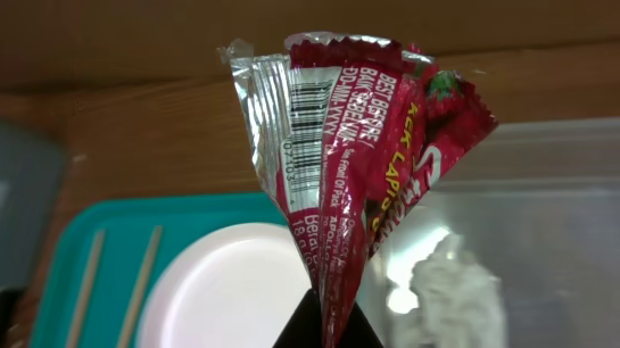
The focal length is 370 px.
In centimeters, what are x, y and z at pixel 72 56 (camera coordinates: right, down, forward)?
(-26.2, -13.0, 41.6)

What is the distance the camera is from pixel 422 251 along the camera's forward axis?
31.7cm

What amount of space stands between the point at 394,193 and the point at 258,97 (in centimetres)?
4.0

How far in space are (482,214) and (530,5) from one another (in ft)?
0.663

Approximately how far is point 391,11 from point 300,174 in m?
0.317

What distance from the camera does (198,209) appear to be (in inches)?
14.80

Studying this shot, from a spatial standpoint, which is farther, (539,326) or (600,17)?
(600,17)

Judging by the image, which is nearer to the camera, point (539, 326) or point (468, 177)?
point (539, 326)

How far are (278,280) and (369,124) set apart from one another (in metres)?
0.275

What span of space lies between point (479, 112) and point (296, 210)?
0.052 m

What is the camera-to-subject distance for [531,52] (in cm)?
37.9

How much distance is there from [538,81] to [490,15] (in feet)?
0.280

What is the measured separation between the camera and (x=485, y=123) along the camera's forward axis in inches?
3.53

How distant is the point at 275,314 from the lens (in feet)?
1.061

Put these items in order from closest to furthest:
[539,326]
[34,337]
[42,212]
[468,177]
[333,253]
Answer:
[333,253]
[539,326]
[468,177]
[34,337]
[42,212]

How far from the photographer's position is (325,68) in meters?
0.089

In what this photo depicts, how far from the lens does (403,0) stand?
0.334m

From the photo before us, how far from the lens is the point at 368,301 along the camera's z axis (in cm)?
30.7

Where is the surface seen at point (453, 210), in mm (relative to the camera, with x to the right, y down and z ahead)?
(129, 33, 326)

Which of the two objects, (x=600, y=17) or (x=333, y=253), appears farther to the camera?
(x=600, y=17)

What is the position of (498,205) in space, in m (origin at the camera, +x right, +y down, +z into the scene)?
(0.169, 0.028, 0.321)

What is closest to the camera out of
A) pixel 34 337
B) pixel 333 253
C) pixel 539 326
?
pixel 333 253

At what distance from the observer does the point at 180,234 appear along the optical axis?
1.230 feet
